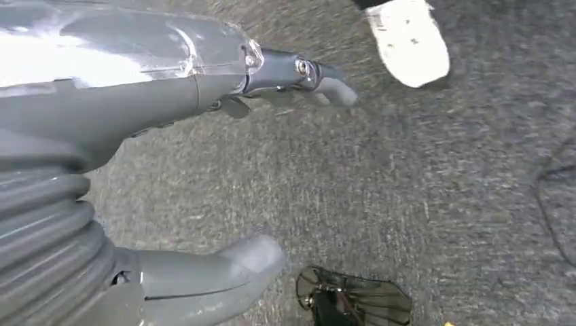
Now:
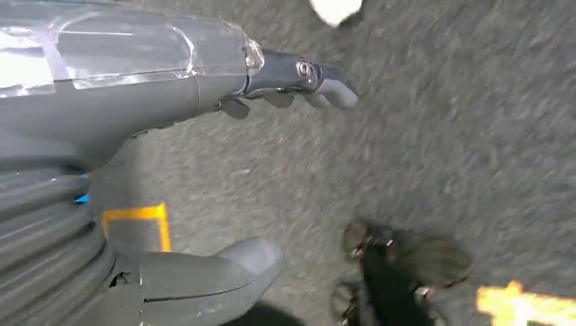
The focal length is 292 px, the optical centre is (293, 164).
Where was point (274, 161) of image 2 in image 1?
[227, 207]
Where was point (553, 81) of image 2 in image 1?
[468, 145]
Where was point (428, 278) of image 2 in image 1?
[376, 322]
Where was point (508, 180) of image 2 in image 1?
[439, 229]
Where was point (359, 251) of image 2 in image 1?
[311, 299]
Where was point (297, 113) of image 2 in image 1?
[251, 161]
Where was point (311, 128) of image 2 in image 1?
[264, 177]
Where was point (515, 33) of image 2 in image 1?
[437, 103]
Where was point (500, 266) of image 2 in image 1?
[436, 309]
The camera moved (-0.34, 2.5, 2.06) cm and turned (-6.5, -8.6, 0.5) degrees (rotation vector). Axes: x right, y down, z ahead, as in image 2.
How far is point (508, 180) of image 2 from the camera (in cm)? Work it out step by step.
In image 1: (439, 229)
Lens distortion: small
Without the rotation = (439, 229) rotated by (6.5, 8.6, -0.5) degrees = (496, 198)
Disparity in y = 198 − 180 = 18 px
Pixels from centre = 198 − 164 = 34 px
Depth = (focal length × move down − pixels from centre × move ahead) / disparity = (292 × 2.5 − 34 × 2.06) / 18 = (730 − 70.04) / 18 = 659.96 / 18 = 36.7 cm
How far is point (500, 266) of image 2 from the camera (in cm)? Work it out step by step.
In image 1: (436, 309)
Lens distortion: small
Without the rotation = (436, 309) rotated by (6.5, 8.6, -0.5) degrees = (487, 279)
Disparity in x = 487 − 500 = -13 px
Pixels from centre = 487 − 293 = 194 px
Depth = (focal length × move right − pixels from centre × move ahead) / disparity = (292 × (-0.34) − 194 × 2.06) / (-13) = (-99.28 − 399.64) / (-13) = -498.92 / (-13) = 38.4 cm
